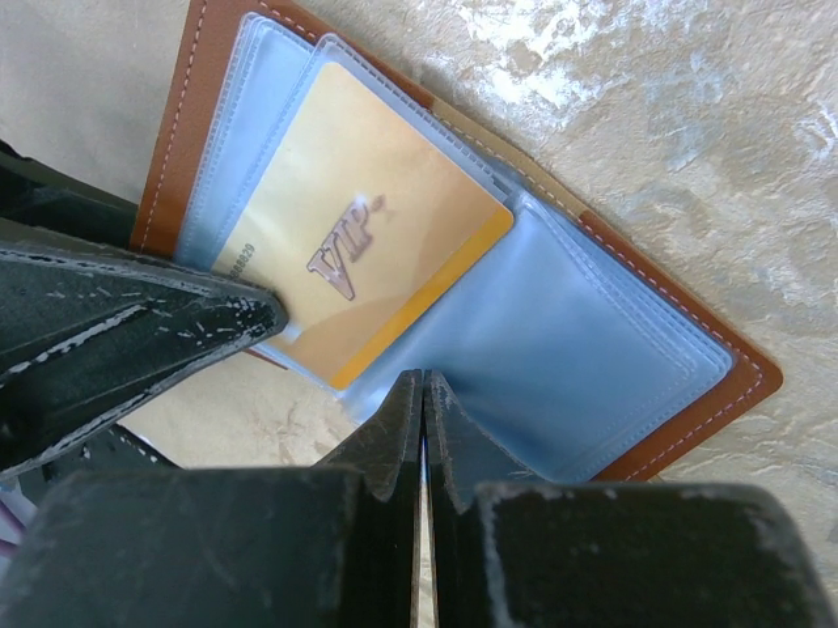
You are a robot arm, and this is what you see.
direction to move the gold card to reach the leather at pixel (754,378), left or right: right
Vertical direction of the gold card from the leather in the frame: up
